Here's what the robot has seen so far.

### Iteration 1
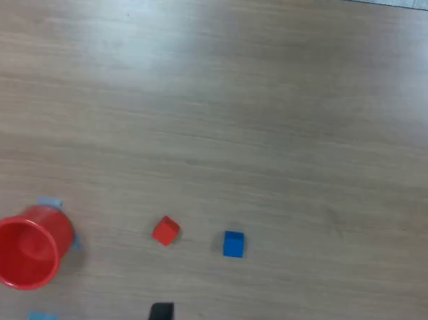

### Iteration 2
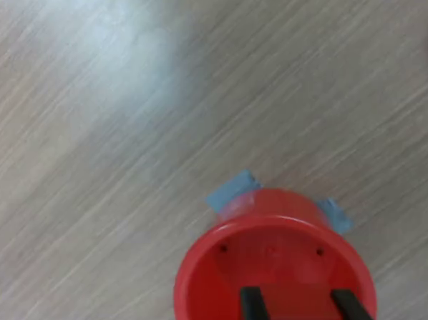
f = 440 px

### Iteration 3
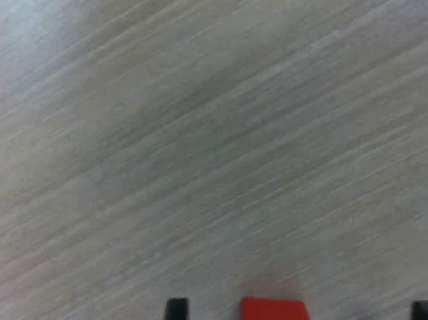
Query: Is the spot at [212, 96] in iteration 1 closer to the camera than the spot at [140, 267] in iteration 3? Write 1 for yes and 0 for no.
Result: 0
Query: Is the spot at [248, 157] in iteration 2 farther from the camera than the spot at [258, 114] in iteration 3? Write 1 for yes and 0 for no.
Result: 1
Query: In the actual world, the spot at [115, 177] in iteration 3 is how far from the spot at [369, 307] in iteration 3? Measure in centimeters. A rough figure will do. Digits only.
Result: 11
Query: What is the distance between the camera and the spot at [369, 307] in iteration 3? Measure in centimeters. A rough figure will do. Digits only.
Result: 18
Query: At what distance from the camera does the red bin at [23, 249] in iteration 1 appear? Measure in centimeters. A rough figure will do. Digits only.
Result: 59
